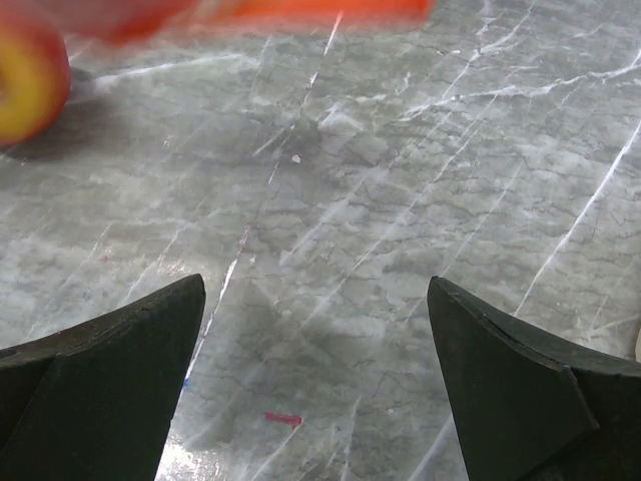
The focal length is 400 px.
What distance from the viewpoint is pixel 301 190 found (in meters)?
0.211

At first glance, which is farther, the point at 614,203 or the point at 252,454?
the point at 614,203

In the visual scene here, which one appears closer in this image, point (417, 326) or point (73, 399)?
point (73, 399)

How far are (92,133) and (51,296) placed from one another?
0.090 m

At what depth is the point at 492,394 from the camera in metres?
0.092

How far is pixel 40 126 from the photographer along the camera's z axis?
0.658 feet

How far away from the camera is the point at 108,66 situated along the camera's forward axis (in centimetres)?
23.0

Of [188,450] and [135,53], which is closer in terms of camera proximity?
[188,450]

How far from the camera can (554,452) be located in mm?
68

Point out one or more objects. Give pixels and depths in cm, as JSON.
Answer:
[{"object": "apple", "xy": [24, 86], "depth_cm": 18.2}, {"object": "table", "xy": [316, 292], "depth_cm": 19.3}]

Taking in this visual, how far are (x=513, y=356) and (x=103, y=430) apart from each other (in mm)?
90

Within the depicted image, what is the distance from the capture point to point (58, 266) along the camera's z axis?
0.189 meters

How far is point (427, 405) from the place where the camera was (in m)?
0.179

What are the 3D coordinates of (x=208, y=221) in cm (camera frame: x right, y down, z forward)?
(-6.1, -0.8, 20.2)

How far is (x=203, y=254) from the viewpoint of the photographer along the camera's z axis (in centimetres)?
19.6

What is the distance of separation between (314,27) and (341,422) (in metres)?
0.230

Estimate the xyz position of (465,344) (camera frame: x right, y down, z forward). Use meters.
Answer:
(0.039, 0.030, 0.110)
